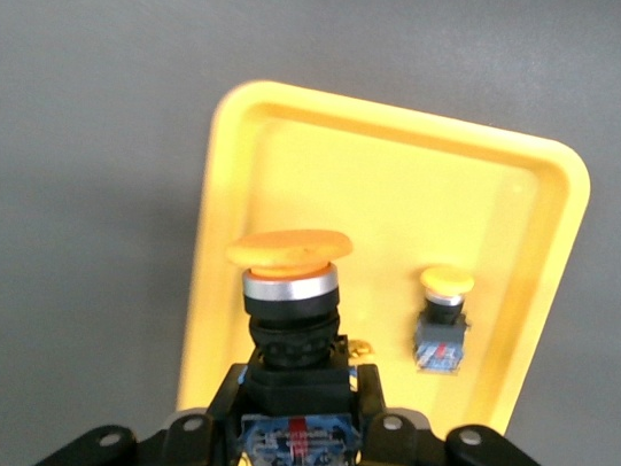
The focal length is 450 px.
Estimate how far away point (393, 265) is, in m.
0.355
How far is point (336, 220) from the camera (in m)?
0.350
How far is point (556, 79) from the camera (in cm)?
31.3
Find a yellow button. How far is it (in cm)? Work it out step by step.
Location: (280, 254)
Opposite edges: (226, 254), (347, 254)
Apparent size = 347 - 226 = 121 px
Real size ~ 3.9 cm
Depth = focal length * real size / apparent size = 450 * 3.9 / 121 = 14.5 cm
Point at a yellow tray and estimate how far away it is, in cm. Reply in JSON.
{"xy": [426, 189], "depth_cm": 33.8}
